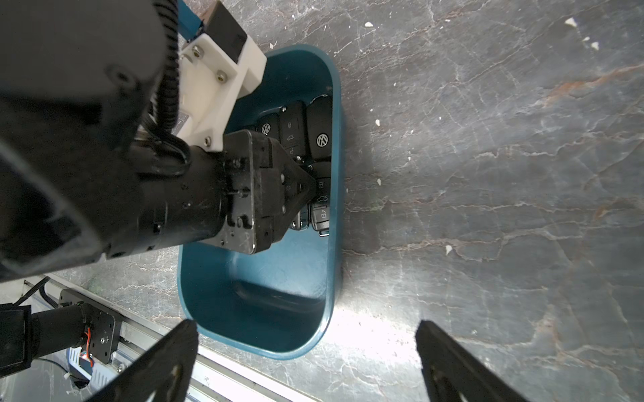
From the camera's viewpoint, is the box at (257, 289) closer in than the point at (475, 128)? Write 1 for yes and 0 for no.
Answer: 0
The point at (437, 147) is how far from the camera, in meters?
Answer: It's about 0.202 meters away.
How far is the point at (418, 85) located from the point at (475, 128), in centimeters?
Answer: roughly 6.3 centimeters
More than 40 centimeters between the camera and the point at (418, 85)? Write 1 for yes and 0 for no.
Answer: 0
